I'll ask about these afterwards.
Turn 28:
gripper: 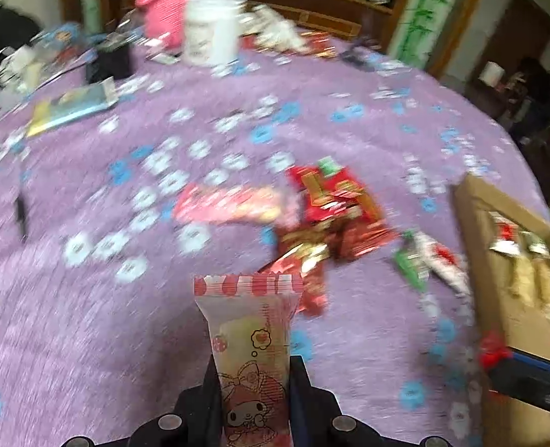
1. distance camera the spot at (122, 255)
20.3 cm
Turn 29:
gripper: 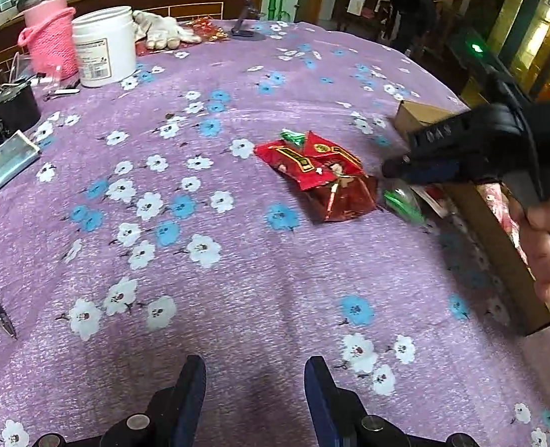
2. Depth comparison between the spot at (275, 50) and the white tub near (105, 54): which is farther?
The spot at (275, 50)
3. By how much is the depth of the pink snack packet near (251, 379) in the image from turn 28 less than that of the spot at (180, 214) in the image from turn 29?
13.0 cm
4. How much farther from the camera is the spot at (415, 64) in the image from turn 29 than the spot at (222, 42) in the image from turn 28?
25.1 cm
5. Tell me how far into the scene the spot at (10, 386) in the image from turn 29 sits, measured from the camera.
11.5 cm
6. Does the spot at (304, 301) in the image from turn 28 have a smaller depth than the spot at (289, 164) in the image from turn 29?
Yes
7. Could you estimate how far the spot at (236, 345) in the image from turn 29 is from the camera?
16.5 cm
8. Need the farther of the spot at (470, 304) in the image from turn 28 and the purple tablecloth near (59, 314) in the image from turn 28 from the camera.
The spot at (470, 304) in the image from turn 28
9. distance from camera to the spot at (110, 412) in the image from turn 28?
13.5 cm
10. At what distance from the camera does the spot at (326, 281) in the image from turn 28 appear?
22.4 cm
